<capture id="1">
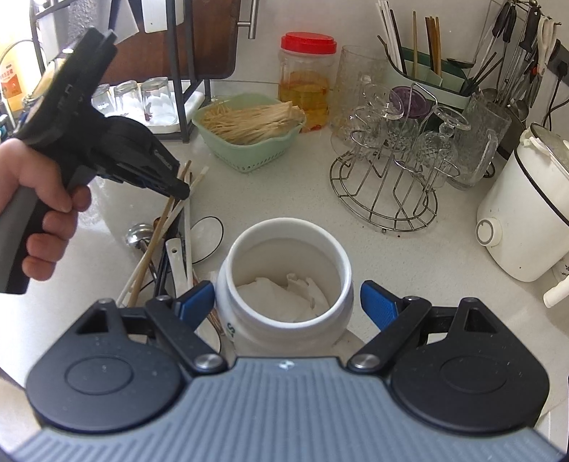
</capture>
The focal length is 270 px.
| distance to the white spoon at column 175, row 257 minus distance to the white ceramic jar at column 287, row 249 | 9.5 centimetres |
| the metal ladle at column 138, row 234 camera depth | 28.5 centimetres |
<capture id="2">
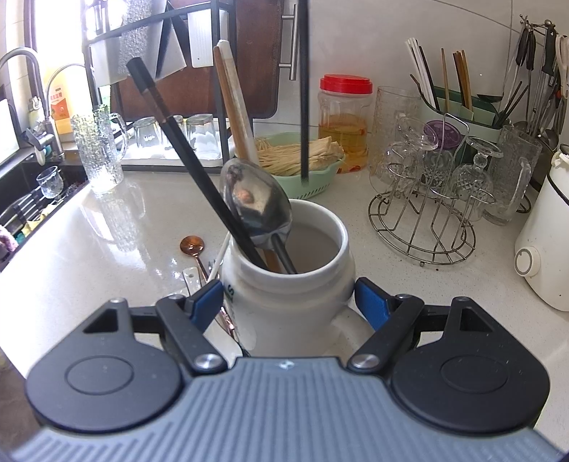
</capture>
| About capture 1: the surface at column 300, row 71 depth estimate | 37.2 centimetres |
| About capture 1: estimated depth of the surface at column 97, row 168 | 16.1 centimetres |
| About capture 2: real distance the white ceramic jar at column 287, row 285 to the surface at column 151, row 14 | 45.9 centimetres |
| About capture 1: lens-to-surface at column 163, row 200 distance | 32.8 centimetres |
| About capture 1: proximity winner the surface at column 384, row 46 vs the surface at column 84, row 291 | the surface at column 84, row 291 |
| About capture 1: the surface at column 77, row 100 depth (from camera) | 12.1 centimetres |
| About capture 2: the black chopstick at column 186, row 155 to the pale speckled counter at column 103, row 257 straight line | 29.2 centimetres |
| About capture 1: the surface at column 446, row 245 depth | 31.6 centimetres |
